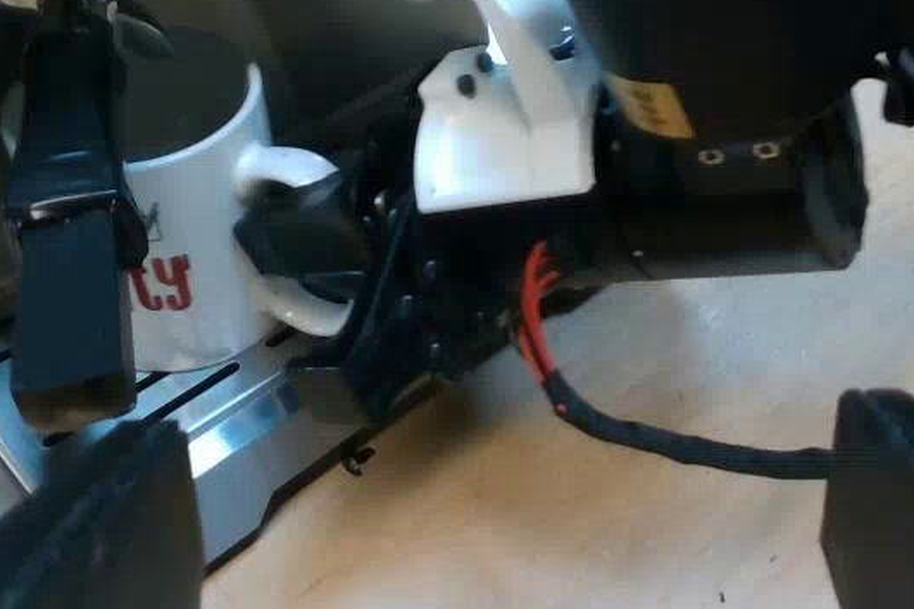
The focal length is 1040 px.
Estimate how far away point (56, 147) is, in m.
0.236
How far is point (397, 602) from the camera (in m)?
0.367
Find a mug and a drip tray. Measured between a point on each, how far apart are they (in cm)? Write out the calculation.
Mug: pixel (197, 137), depth ≈ 32.2 cm
Drip tray: pixel (254, 445), depth ≈ 35.7 cm
Offset across the image ≈ 10.2 cm
Depth offset = 35.7 − 32.2 = 3.5 cm
Total distance = √(offset across the image² + depth offset²) = √(10.2² + 3.5²) = 10.8 cm
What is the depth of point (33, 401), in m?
0.194
